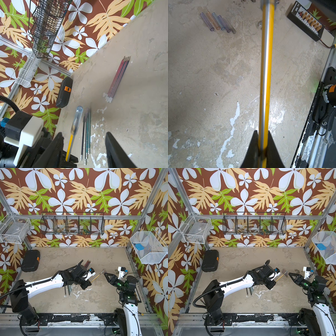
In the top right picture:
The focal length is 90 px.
Input: Depth reading at the black connector strip at (305,22)?
Output: 314 millimeters from the camera.
Input: What is the Euclidean distance between the yellow pencil at (267,65) and the spot at (258,46)?
Output: It comes to 239 millimeters.
Input: The spot at (241,88): less than 200 millimeters from camera?
Output: No.
Input: how far away is the yellow pencil at (267,65) from the camera in this shot
Output: Roughly 59 millimeters.
Input: What's nearer the camera in this picture, the spot at (209,74) or the spot at (258,46)?
Output: I'd say the spot at (209,74).
Input: Estimate the camera's range to the spot at (172,142).
Output: Its depth is about 202 millimeters.
Input: quick q: the spot at (273,82) under 510 millimeters from the cam?
Output: Yes.
Input: Is the spot at (326,43) farther from the camera than the spot at (174,111)?
Output: Yes.
